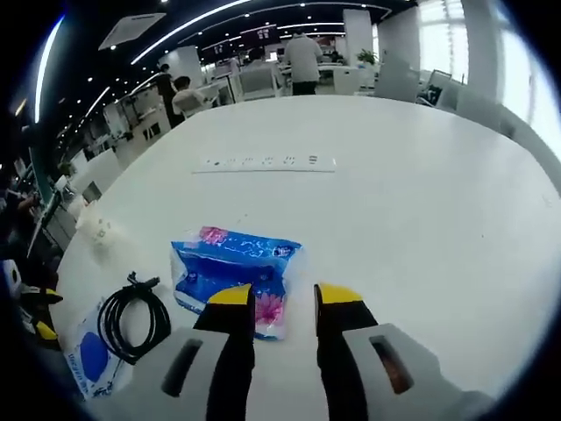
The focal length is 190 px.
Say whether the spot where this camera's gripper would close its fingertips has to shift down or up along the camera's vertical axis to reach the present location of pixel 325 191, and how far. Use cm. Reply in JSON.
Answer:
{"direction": "up", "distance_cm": 8.0}

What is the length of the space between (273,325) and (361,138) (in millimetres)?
406

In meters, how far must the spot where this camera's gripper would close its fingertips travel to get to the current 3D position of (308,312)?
0.055

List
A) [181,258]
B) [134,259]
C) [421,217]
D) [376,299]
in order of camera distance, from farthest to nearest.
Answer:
1. [134,259]
2. [421,217]
3. [181,258]
4. [376,299]

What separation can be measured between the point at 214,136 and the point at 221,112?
35.1 centimetres

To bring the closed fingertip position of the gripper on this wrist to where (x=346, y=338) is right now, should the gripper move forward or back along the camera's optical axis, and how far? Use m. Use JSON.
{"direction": "back", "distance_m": 0.072}

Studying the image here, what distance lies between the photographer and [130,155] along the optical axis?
3067 mm

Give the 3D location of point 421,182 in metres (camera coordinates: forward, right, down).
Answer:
(0.253, 0.238, -0.044)

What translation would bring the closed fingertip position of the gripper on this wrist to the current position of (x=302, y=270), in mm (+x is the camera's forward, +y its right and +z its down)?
(63, 10, 11)

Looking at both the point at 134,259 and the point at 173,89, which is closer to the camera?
the point at 134,259

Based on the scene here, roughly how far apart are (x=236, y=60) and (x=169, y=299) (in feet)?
11.805

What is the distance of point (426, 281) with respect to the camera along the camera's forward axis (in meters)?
0.147

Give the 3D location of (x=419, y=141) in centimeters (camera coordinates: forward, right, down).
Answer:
(35.2, 34.2, -16.7)

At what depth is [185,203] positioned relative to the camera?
306 mm

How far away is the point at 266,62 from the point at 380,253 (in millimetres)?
2374

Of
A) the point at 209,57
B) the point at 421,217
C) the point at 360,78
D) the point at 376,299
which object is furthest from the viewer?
the point at 209,57

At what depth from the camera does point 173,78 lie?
232.3cm

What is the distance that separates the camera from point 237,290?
9.6cm

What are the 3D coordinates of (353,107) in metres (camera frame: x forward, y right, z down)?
(0.563, 0.254, -0.362)

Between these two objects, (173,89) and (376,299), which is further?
(173,89)

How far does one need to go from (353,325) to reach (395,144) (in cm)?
41.3

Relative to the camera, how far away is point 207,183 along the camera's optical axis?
1.113ft

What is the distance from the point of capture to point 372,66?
6.728 feet

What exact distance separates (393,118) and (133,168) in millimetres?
926

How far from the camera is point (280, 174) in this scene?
0.318 meters

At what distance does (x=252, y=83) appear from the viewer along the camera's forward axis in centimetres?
180.7

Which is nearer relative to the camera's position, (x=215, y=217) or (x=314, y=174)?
(x=215, y=217)
